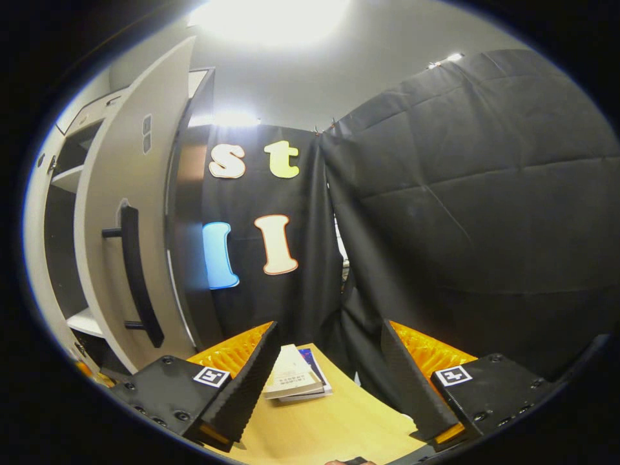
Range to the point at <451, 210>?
50.1 cm

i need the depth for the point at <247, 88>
153.4 cm

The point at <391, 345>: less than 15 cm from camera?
yes

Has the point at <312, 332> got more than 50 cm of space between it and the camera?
yes

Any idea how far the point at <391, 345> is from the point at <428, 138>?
71.3 cm

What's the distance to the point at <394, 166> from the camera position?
69.3 cm

